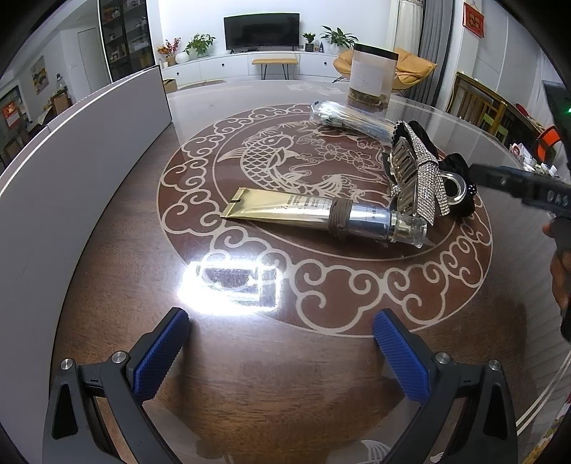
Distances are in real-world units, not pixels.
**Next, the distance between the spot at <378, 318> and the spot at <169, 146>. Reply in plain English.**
30.1 centimetres

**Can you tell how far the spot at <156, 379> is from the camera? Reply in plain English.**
Roughly 7.0 centimetres from the viewpoint.

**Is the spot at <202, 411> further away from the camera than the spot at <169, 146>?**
nope

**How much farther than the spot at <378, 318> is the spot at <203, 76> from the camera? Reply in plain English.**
Estimated 201.3 centimetres.

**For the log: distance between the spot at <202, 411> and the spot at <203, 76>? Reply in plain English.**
I get 324.4 centimetres.

